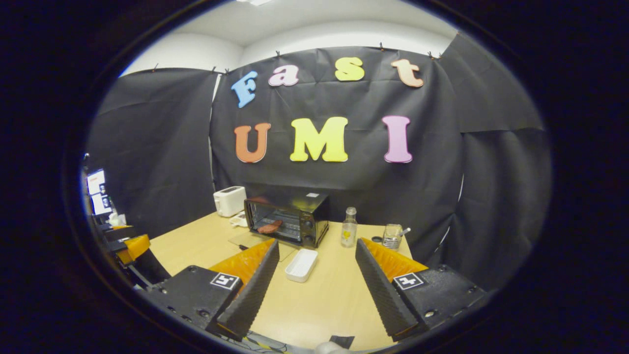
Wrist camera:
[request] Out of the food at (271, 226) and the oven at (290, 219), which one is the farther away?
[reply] oven
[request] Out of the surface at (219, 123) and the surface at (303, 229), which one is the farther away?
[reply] surface at (219, 123)
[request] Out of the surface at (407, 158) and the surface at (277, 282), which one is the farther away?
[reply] surface at (407, 158)
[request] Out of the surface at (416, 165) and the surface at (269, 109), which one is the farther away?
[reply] surface at (269, 109)
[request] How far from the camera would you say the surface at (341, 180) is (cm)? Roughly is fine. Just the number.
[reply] 86
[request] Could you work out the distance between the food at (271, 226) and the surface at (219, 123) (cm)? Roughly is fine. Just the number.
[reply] 90
